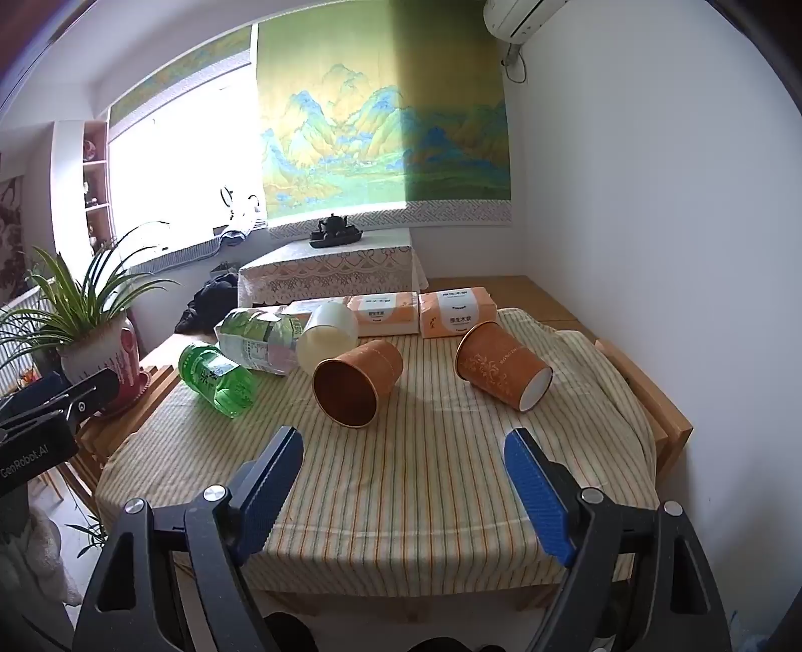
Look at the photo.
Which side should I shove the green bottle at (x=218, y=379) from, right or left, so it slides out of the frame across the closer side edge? right
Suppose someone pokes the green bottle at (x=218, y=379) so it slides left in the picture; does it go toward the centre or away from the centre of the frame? away from the centre
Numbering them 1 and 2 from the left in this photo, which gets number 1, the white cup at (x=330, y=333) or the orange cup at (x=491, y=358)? the white cup
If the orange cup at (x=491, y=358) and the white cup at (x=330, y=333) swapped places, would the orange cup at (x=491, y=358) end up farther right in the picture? no
